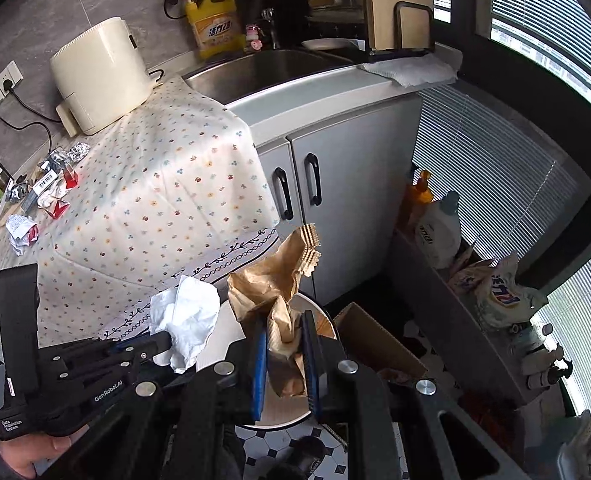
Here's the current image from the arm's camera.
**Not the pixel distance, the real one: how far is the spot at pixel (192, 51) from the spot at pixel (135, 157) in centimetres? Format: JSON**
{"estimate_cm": 55.0}

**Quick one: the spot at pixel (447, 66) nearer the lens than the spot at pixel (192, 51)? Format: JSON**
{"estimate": true}

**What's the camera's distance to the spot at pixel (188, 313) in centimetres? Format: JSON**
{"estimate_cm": 22.4}

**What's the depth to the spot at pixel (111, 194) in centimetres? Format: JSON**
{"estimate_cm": 27.8}

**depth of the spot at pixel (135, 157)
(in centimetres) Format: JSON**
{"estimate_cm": 32.0}

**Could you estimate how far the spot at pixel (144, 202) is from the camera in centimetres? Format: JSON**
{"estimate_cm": 29.1}

